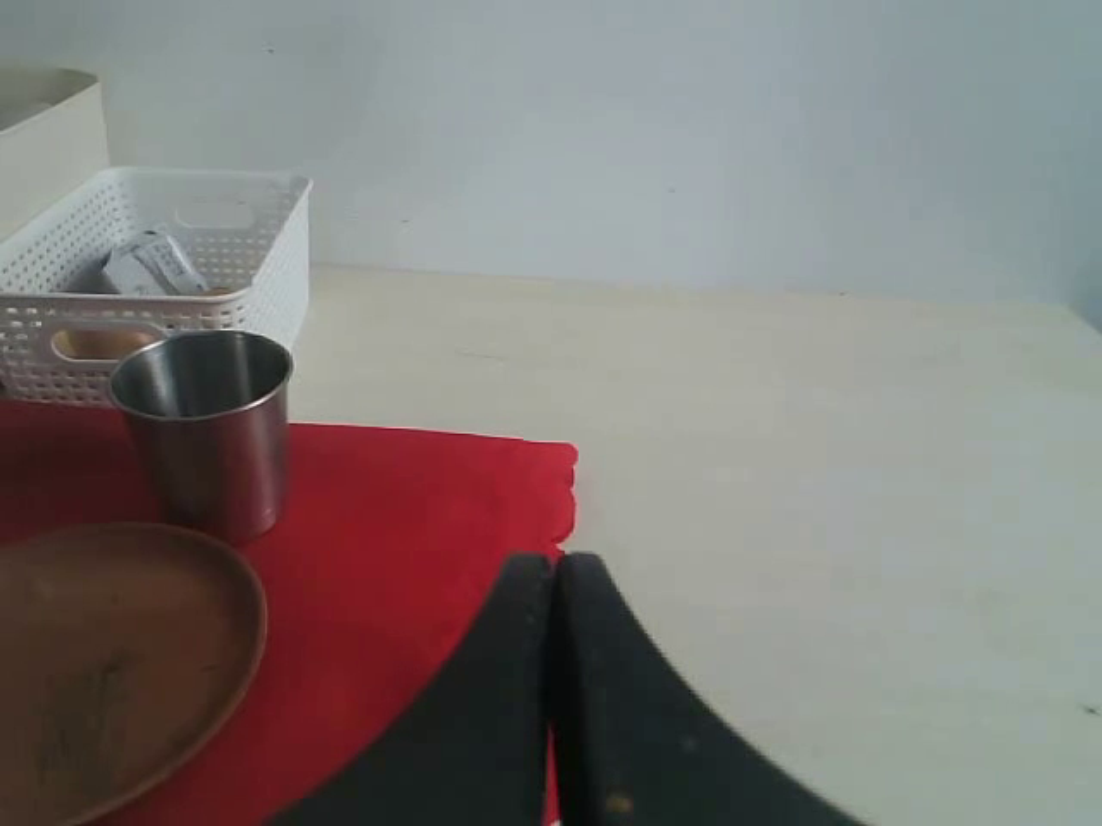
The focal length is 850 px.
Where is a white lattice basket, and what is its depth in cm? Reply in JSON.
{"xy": [238, 222], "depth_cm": 62.6}
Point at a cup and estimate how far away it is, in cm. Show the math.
Position in the image: (200, 396)
Edges: (193, 527), (202, 332)
Size in pixels = √((202 - 193)² + (527 - 332)²) = 195 px
Physical size ≈ 9.3 cm
Distance = focal length · physical size / size in pixels = 850 · 9.3 / 195 = 40.5 cm
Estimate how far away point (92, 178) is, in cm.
59.0
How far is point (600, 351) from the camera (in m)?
0.597
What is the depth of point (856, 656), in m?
0.369
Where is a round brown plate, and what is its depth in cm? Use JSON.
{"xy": [135, 623], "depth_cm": 34.8}
